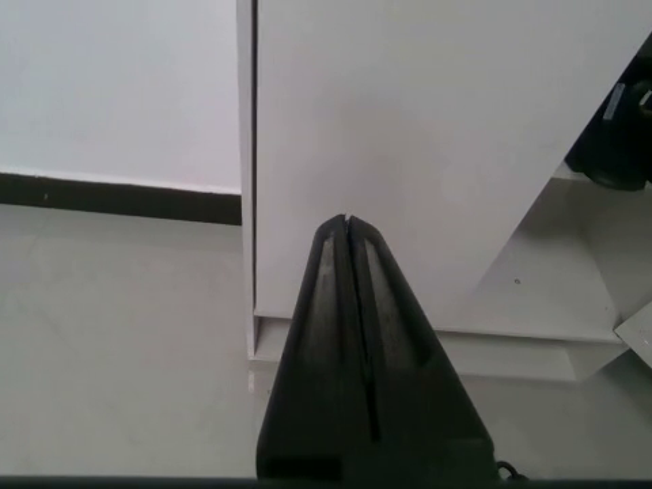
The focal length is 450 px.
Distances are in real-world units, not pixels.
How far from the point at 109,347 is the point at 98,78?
0.399 metres

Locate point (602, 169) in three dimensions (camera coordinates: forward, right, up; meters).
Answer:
(0.466, 0.284, 0.078)

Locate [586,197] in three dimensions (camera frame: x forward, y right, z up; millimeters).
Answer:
(734, 421, 76)

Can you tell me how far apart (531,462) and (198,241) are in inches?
25.38

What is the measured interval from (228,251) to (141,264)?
0.149 m

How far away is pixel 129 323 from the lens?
696mm

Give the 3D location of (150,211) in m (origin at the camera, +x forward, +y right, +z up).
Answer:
(0.788, -0.317, 0.061)

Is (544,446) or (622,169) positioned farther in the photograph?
(544,446)

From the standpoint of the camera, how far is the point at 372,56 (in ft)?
1.029

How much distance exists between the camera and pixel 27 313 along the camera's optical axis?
68.3cm

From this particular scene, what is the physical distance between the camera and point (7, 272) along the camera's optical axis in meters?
0.715

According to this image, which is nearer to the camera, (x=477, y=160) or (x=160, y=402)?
(x=477, y=160)

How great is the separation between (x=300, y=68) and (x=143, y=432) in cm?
54.3

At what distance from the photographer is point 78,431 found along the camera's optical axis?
600 millimetres

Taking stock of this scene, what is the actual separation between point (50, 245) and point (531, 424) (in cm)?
85.3

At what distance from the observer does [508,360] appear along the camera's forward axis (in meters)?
0.755

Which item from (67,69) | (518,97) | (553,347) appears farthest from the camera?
(553,347)

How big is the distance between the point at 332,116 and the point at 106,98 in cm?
45.7

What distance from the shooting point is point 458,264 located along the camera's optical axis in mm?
499

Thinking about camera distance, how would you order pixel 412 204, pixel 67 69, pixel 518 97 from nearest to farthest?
pixel 518 97 < pixel 412 204 < pixel 67 69

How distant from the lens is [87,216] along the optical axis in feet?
2.592

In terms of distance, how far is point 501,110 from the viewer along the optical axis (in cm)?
34.9

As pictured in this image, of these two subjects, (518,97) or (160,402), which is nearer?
(518,97)
